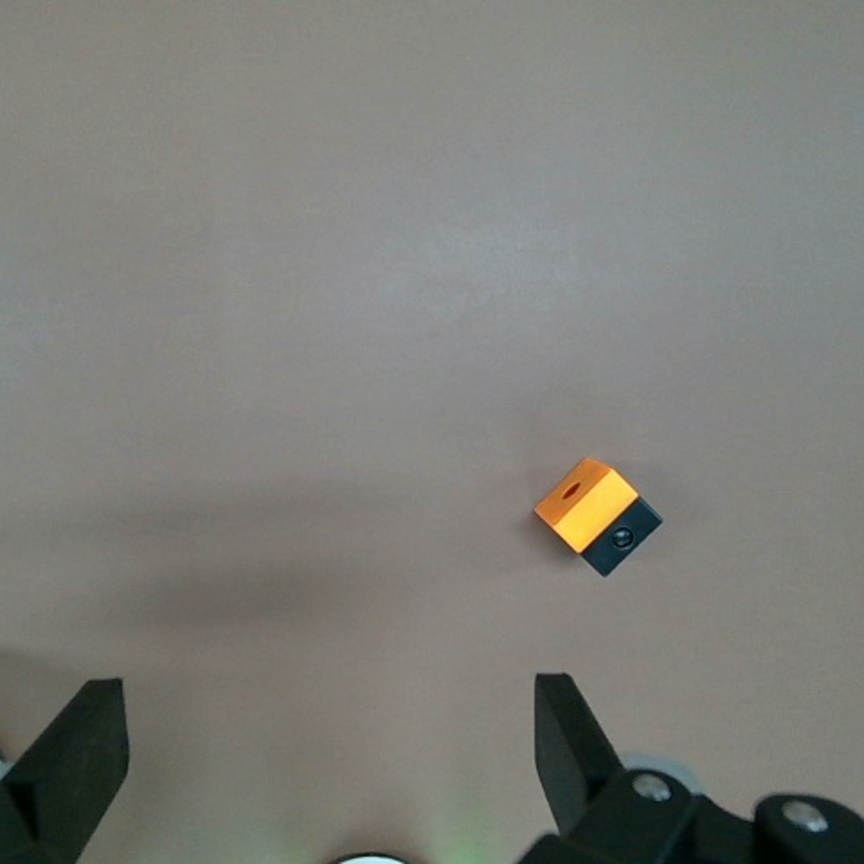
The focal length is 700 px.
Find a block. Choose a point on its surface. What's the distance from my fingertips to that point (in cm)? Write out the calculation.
Where the fingertips would meet: at (330, 688), depth ≈ 16.4 cm
Block: at (594, 512), depth ≈ 58.5 cm
Ahead = object depth − fingertip depth = 58.5 − 16.4 = 42.1 cm
Right of the fingertips ≈ 19.4 cm
Down from the fingertips ≈ 0.5 cm
Distance = √(ahead² + right² + down²) = √(42.1² + 19.4² + 0.5²) = 46.4 cm
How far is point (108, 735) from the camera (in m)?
0.142
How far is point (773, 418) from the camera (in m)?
0.652
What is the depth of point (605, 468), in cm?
59.3
